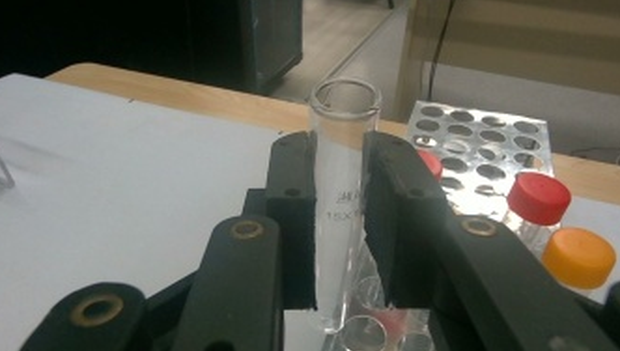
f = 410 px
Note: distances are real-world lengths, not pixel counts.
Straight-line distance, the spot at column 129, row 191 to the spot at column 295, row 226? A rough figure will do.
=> 13 inches
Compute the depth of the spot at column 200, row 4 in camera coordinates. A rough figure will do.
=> 56 inches
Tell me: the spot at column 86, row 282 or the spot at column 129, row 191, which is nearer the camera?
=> the spot at column 86, row 282
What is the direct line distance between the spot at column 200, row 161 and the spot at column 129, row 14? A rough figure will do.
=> 45 inches
